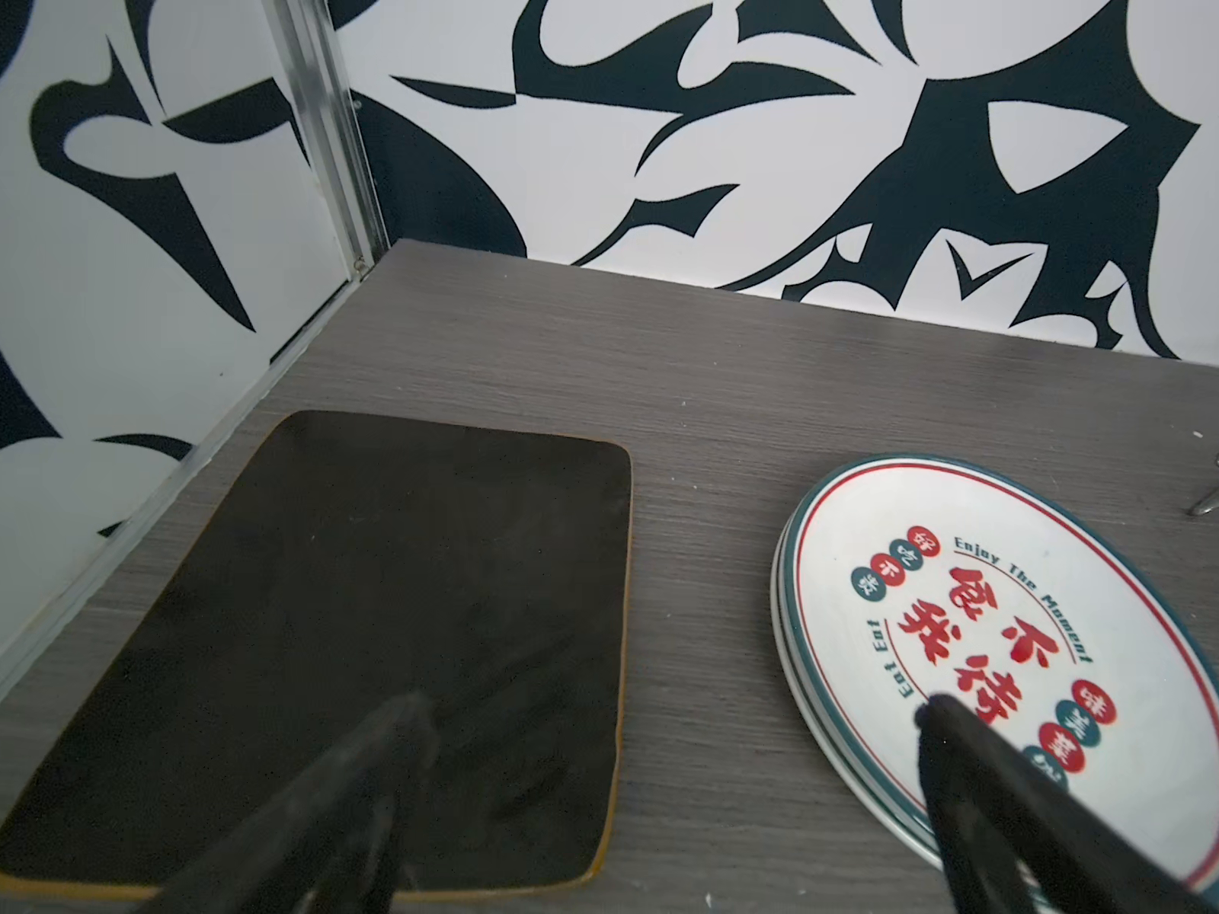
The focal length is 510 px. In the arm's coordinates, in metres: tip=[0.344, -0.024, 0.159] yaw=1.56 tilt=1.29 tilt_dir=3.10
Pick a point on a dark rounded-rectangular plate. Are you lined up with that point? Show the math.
Dark rounded-rectangular plate: at (360, 603)
Going straight down, the gripper lands at: (617, 886)
Error right in the image ~ -0.126 m
Error up in the image ~ 0.093 m
Image right, in the arm's axes = (cos(yaw), sin(yaw)) = (cos(1.56), sin(1.56)) = (0.011, 1.000)
Image up, in the arm's axes = (-sin(yaw), cos(yaw)) = (-1.000, 0.011)
Move = error right * image right + error up * image up = -0.126 * (0.011, 1.000) + 0.093 * (-1.000, 0.011) = (-0.094, -0.125) m
Target = tip + move = (0.344, -0.024) + (-0.094, -0.125) = (0.250, -0.149) m
Distance to move = sqrt((-0.094)**2 + (-0.125)**2) = 0.156 m
Lined up (within 0.02 m)? 0.156 >= 0.02, so no
